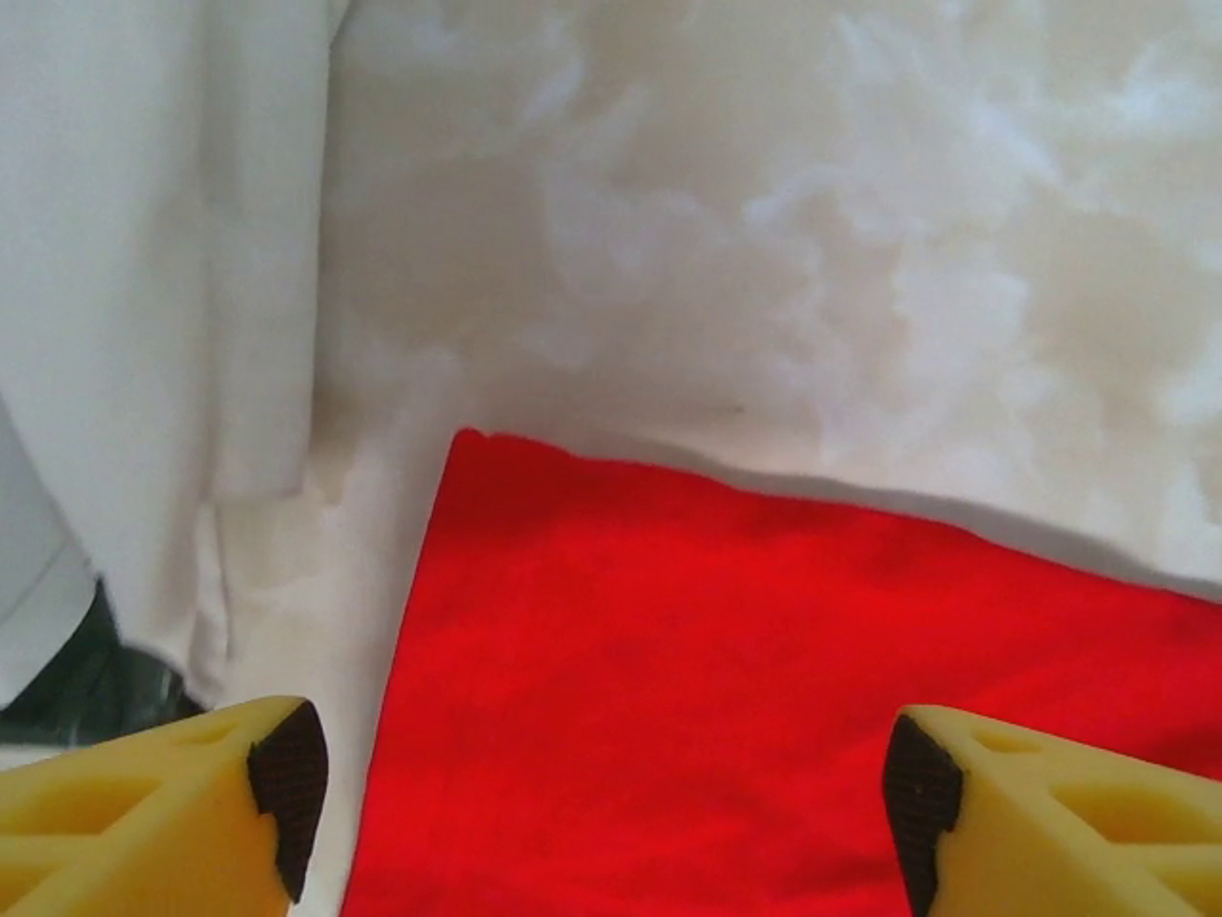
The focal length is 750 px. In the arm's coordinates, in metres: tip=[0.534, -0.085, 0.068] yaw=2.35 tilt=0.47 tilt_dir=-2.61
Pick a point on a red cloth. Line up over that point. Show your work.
Red cloth: at (655, 667)
Going straight down, the gripper lands at: (574, 650)
Gap right in the picture ≈ 0.015 m
Gap up in the picture ≈ -0.003 m
Picture right, in the arm's axes = (cos(yaw), sin(yaw)) = (cos(2.35), sin(2.35)) = (-0.703, 0.711)
Picture up, in the arm's axes = (-sin(yaw), cos(yaw)) = (-0.711, -0.703)
Move = gap right * picture right + gap up * picture up = 0.015 * (-0.703, 0.711) + (-0.003) * (-0.711, -0.703) = (-0.008, 0.013) m
New position = tip + move = (0.534, -0.085) + (-0.008, 0.013) = (0.526, -0.072) m
Length of the move = sqrt((-0.008)^2 + 0.013^2) = 0.015 m
Already lined up (within 0.02 m)? 0.015 < 0.02, so yes
